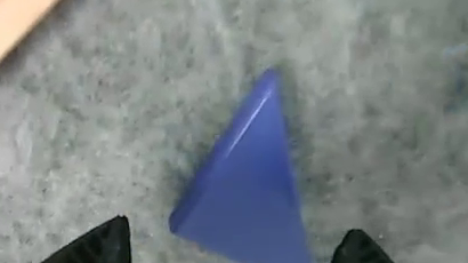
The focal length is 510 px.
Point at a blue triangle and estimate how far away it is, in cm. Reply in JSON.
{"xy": [245, 188], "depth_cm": 13.5}
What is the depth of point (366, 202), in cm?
14.6
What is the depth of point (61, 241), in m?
0.147
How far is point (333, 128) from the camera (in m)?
0.137
